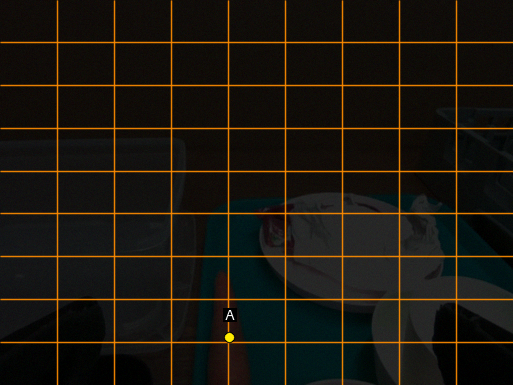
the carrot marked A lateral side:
left
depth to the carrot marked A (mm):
251
